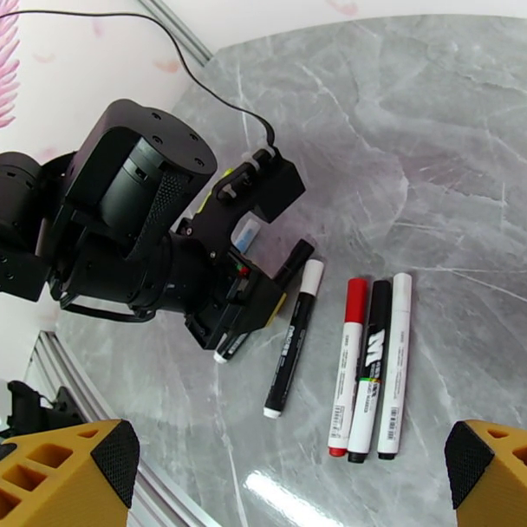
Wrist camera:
Lateral shift needed to align the end effector with the black-capped pen at column 372, row 347 (cm)? Don't use digits. Right by six centimetres.
gripper pushed 7 centimetres where it points... still short of the black-capped pen at column 372, row 347? Yes.
